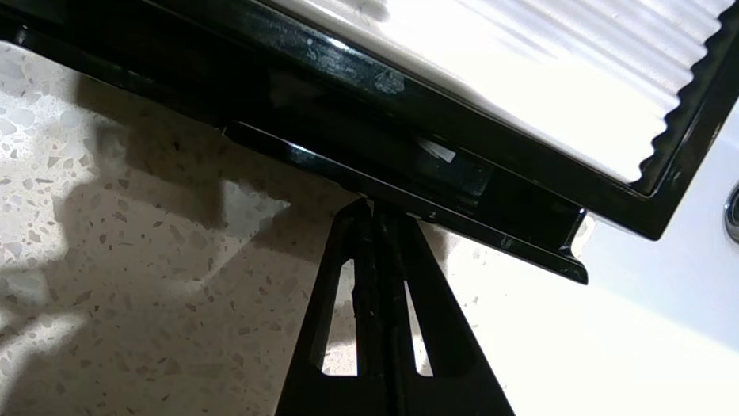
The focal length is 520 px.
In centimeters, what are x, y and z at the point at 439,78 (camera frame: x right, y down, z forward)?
(1.2, -2.2, 9.2)

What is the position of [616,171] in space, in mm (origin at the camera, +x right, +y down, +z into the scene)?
(48, -7, 105)

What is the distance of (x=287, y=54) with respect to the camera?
8.5cm

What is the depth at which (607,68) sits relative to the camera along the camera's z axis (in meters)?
0.11

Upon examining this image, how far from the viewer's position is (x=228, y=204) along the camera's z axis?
15.5 cm

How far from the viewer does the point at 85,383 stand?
155 mm

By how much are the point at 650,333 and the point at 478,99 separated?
369 mm

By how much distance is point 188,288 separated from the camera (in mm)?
158

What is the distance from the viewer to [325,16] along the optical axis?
0.277 feet

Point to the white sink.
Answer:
(693, 299)

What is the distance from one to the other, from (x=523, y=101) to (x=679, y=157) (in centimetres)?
3.7

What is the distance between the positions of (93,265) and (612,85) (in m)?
0.14

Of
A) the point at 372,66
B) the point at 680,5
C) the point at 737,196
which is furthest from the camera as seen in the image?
the point at 737,196

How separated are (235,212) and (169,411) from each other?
0.07 metres

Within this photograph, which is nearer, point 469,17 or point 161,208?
point 469,17

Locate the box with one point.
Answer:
[378,136]

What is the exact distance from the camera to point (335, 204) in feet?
0.53

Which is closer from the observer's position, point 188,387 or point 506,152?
point 506,152

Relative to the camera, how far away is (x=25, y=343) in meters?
0.15
